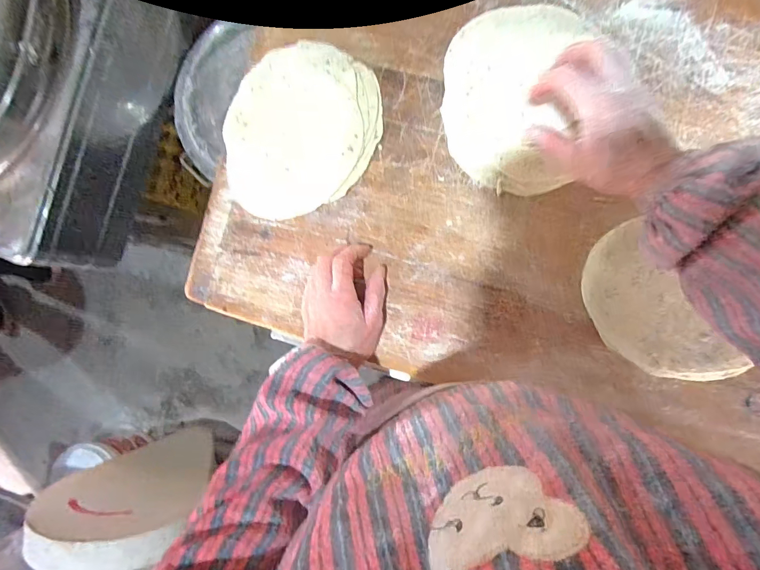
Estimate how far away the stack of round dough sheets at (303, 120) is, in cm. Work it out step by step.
Opposite edges: (300, 40), (300, 216)
Physical size ≈ 18.9 cm
Size in the image = 216 - 40 = 176 px
Focal length ≈ 400 px
Depth = focal length · physical size / size in the image = 400 · 18.9 / 176 = 43.0 cm
